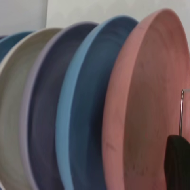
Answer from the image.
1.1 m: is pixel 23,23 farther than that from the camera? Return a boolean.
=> False
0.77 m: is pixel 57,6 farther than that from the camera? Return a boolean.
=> False
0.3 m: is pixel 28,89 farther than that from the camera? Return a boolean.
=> False
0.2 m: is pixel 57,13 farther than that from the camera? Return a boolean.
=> True
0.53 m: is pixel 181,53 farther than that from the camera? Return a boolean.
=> False
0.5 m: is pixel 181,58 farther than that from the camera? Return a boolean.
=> False
